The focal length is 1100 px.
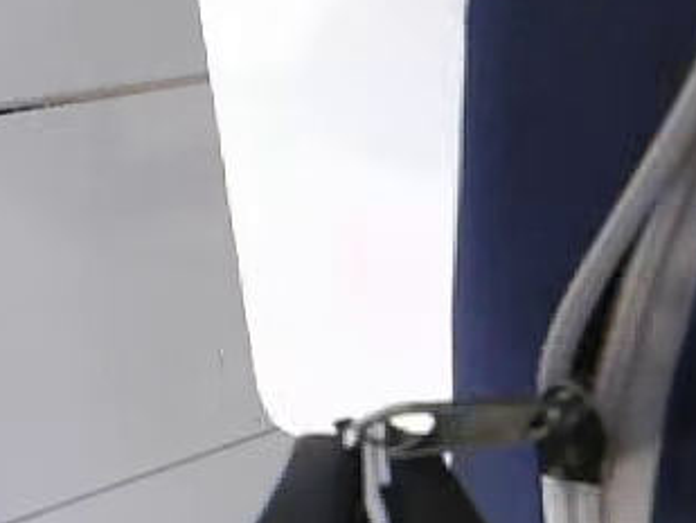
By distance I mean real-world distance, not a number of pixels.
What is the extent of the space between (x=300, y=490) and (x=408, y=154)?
0.464 meters

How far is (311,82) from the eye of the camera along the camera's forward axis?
24.51 inches

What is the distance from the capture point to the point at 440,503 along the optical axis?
0.098m

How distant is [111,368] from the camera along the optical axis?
1225 millimetres

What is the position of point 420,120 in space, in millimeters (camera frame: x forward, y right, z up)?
(544, 36, 69)

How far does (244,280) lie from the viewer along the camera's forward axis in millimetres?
758

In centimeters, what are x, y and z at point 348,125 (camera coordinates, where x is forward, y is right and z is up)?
(60.0, 0.0, 7.4)

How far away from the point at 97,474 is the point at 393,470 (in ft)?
3.827

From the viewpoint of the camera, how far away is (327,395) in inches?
27.29

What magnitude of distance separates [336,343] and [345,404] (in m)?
0.039

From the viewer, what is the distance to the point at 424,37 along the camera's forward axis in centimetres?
52.7

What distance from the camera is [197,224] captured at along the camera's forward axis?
126.8cm

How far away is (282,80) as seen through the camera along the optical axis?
0.649 meters

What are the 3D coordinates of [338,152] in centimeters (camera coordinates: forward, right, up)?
(61.3, -0.5, 6.1)

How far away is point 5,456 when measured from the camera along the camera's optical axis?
117.2 centimetres

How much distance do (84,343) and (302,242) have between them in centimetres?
60.4

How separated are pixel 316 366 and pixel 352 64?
0.205 m
